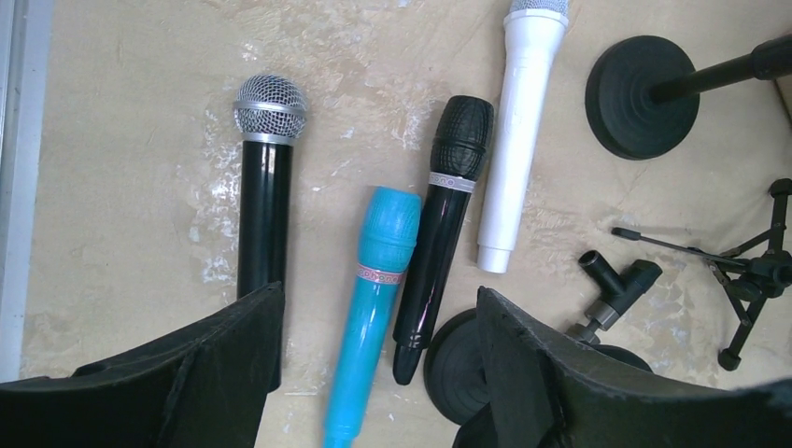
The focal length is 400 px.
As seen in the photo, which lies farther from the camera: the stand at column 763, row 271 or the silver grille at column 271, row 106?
the stand
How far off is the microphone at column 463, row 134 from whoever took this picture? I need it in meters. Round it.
0.30 meters
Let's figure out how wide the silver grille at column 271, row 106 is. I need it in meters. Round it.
0.05 meters
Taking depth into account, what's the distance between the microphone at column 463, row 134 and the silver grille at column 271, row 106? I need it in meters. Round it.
0.14 meters
